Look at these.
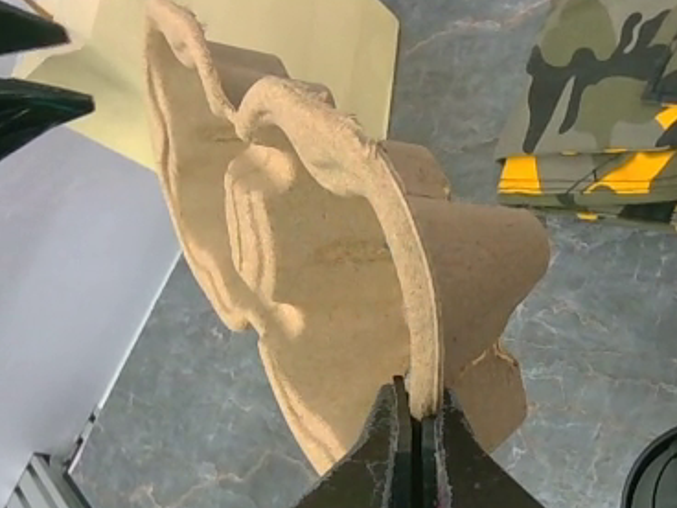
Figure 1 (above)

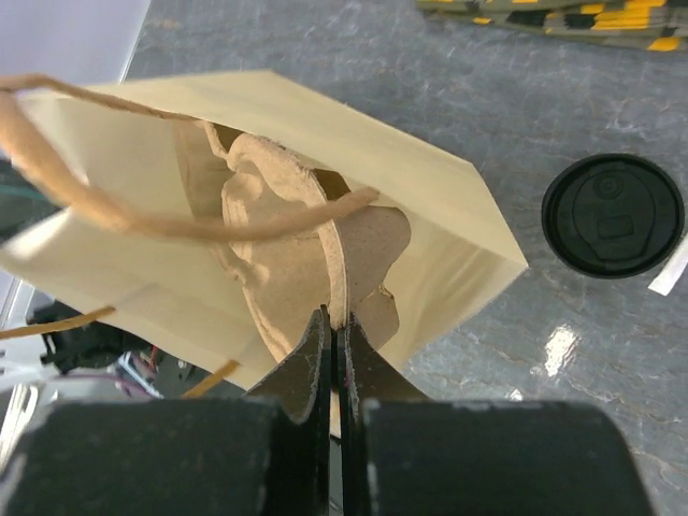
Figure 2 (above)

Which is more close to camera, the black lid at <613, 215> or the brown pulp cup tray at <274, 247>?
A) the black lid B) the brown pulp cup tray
B)

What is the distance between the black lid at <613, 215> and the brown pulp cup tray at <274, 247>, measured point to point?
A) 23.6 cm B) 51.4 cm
A)

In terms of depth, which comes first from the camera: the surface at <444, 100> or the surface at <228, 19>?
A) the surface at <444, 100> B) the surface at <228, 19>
A)

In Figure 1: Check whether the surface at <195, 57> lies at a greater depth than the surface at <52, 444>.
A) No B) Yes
A)

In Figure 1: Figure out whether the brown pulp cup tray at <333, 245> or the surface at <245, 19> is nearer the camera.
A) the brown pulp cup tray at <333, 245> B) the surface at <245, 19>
A)

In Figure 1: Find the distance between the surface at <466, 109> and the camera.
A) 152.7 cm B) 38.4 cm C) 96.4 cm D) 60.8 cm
D)

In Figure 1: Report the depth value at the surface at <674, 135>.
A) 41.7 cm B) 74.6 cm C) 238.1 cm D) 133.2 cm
A)

